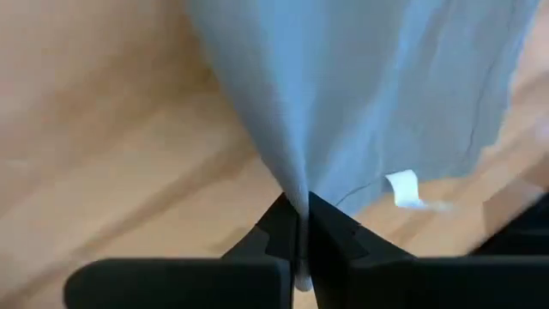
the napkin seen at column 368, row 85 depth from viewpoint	6.4 inches
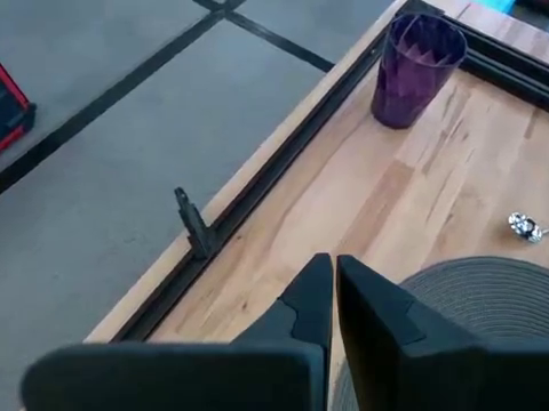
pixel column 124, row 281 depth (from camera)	48.1 inches
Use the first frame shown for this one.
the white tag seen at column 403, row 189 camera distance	8.1 inches
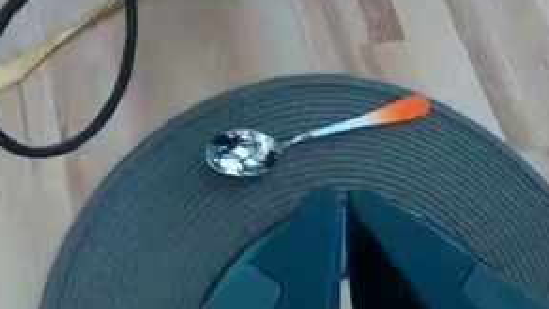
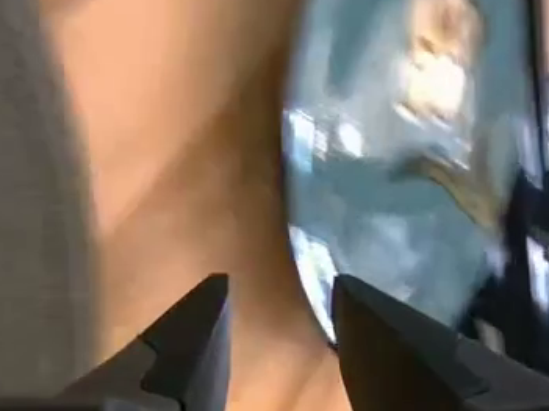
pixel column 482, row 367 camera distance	2.7 inches
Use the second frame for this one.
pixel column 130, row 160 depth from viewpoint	56.8 inches
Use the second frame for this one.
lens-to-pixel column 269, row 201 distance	16.3 inches
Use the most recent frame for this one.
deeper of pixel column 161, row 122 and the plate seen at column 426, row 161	The plate seen at column 426, row 161
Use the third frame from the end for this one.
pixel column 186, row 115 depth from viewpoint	61.4 inches
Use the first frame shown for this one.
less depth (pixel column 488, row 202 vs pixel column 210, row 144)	Pixel column 210, row 144
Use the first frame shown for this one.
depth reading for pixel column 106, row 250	5.2 inches
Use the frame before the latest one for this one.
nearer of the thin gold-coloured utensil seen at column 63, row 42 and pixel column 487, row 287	Pixel column 487, row 287
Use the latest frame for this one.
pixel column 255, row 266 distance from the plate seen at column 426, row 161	4.5 inches
